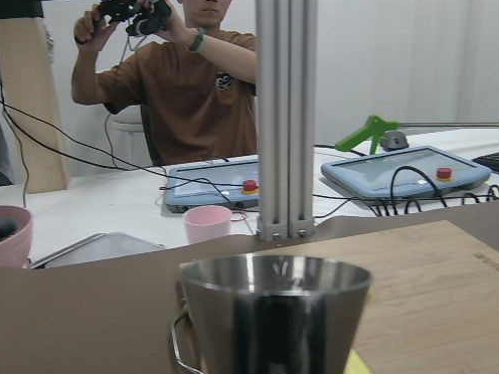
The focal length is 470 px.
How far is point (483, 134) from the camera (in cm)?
130.7
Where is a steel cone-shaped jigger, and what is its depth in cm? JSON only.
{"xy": [276, 318], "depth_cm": 10.8}
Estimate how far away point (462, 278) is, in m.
0.452
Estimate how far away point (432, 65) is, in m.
2.576
